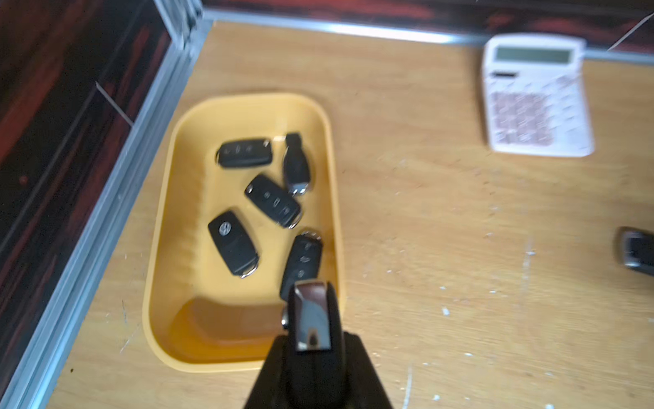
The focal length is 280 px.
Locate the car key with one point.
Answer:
[308,313]

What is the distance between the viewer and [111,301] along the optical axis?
0.29 metres

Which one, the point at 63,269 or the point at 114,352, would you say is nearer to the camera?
the point at 114,352

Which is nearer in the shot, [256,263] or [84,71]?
[256,263]

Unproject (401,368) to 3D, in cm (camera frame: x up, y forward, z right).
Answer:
(-14.3, 27.5, 6.9)

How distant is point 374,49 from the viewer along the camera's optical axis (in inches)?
16.41

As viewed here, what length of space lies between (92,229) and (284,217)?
9.75 inches

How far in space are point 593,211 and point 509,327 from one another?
170 millimetres

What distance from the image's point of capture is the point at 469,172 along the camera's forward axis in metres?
0.35

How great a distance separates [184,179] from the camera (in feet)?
0.95

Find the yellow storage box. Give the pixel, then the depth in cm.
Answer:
(162, 239), 25.5 cm

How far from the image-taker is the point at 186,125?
0.28m

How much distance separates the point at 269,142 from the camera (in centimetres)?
33.9

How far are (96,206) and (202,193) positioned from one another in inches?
6.71

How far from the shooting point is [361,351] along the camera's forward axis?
8.0 centimetres

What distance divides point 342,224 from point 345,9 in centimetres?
32.2

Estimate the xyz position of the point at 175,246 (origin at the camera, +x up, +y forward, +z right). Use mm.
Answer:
(-38, 272, -151)

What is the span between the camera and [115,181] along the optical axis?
360 millimetres

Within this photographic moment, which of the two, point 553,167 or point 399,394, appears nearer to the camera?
point 399,394
